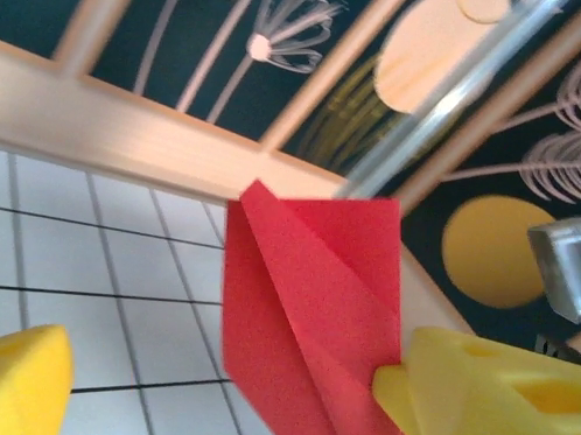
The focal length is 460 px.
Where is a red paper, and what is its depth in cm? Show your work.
Location: (312, 266)
Opposite edges: (223, 323), (399, 318)
Span in pixels = √((399 − 223)² + (323 − 318)²) = 176 px
Actual span ≈ 9.7 cm
Distance = focal length × actual span / span in pixels = 460 × 9.7 / 176 = 25.4 cm
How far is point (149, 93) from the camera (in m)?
0.617
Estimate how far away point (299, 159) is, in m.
0.827
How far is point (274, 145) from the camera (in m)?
0.779
